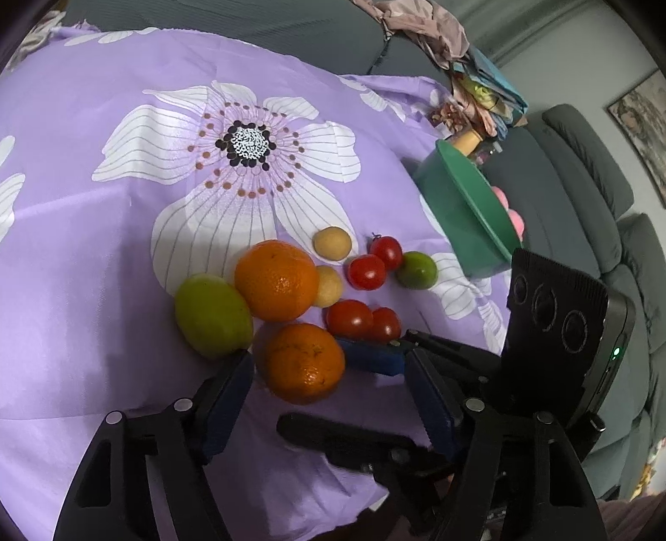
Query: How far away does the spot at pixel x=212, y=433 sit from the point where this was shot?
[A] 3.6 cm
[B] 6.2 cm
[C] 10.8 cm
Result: [B]
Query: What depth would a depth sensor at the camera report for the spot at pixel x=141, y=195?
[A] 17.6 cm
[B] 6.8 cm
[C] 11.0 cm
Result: [C]
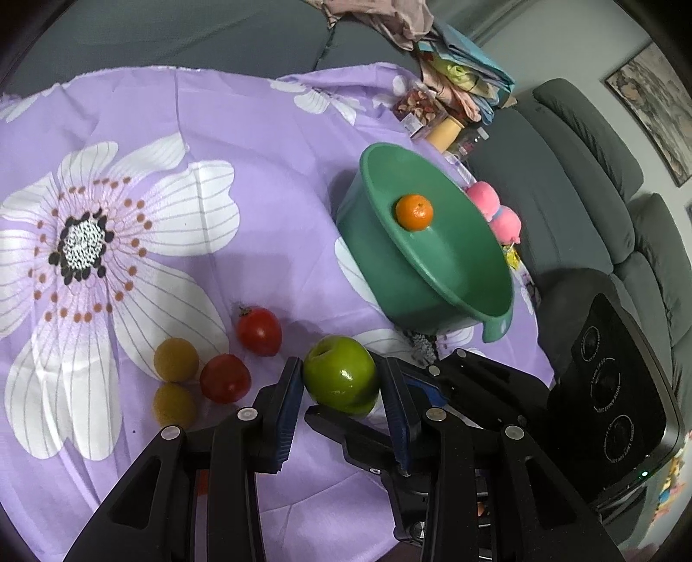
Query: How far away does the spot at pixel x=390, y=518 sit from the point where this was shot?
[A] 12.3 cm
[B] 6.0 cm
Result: [A]
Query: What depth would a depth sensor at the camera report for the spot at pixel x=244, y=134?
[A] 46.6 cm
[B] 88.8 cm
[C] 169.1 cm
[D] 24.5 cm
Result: [D]
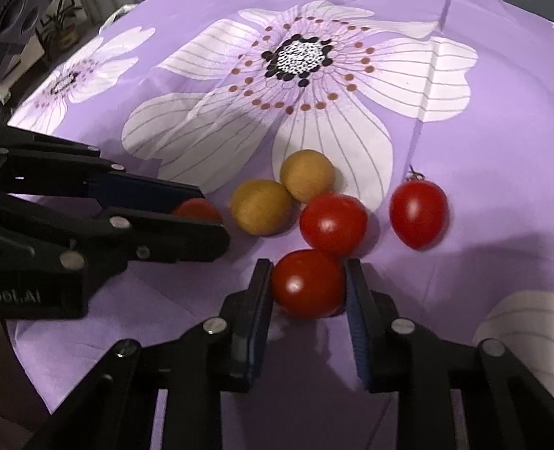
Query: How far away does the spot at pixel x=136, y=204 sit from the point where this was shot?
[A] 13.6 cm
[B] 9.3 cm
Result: [A]
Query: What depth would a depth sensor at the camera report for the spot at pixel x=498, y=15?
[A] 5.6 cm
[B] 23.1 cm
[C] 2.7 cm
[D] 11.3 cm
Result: [B]
